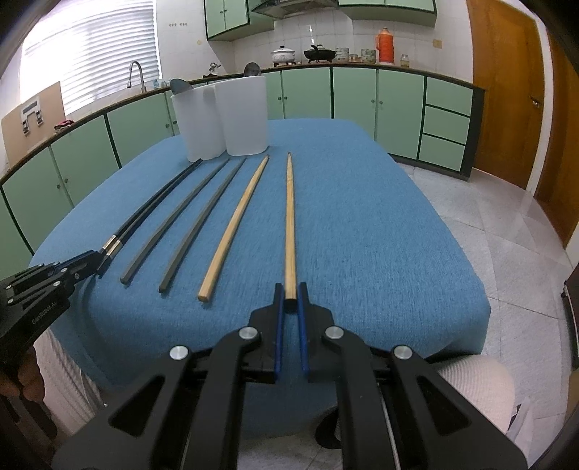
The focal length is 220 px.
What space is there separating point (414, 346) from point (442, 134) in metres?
1.74

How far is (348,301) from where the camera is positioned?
121 mm

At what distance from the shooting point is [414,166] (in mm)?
1508

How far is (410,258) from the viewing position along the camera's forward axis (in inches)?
5.52

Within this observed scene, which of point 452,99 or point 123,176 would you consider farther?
point 452,99

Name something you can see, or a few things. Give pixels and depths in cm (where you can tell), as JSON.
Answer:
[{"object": "tiled floor", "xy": [507, 224]}, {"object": "outer bamboo chopstick", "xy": [290, 217], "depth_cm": 17.8}, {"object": "white twin holder", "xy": [217, 119], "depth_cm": 29.7}]

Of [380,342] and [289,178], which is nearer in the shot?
[380,342]

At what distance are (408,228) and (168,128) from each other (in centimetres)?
173.5

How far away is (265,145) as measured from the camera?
33.0cm

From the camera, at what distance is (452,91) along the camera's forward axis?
0.98 metres

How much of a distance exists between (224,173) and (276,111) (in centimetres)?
190.4

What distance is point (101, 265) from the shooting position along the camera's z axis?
0.15 metres

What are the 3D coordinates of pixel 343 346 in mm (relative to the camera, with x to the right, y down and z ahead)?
(17, 37, 67)

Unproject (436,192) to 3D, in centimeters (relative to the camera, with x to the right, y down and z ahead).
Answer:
(94.6, -29.4, 119.7)

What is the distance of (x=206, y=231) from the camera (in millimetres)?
179

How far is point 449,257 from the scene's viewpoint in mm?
137

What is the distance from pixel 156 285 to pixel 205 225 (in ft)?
0.23

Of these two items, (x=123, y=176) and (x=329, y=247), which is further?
(x=123, y=176)
